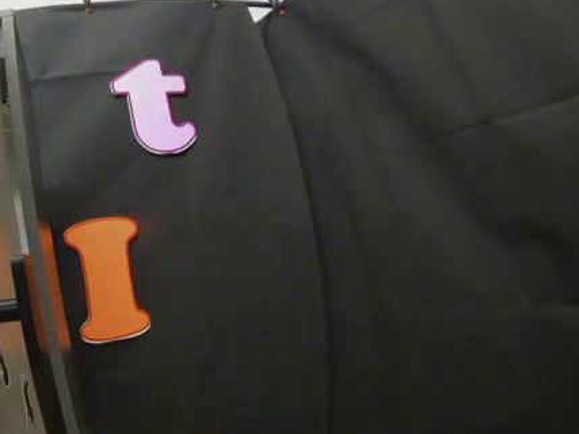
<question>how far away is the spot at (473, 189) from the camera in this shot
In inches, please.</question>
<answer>about 34.2 in</answer>
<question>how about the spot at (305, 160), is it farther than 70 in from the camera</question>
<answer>no</answer>
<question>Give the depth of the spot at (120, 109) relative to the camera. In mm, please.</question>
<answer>about 897 mm</answer>
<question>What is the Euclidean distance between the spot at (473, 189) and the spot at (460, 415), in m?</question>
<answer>about 0.546 m</answer>
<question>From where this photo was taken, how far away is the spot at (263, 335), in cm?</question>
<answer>about 98.8 cm</answer>
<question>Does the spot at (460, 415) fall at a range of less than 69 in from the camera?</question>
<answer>yes</answer>
